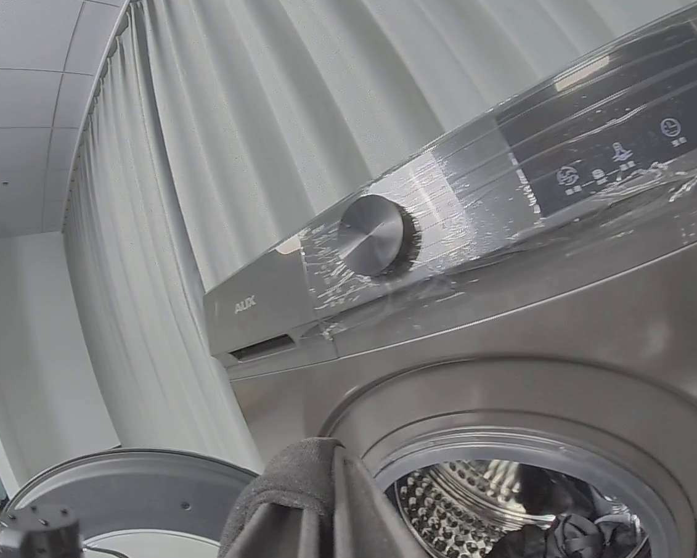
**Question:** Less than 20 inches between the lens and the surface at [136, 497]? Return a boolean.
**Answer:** True

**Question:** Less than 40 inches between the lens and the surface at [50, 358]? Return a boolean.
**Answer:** False

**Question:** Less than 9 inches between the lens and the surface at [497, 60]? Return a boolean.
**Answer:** False

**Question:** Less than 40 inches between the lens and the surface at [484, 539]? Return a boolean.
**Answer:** True

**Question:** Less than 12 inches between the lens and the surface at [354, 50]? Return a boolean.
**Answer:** False

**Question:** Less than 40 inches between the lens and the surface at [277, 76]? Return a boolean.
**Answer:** True

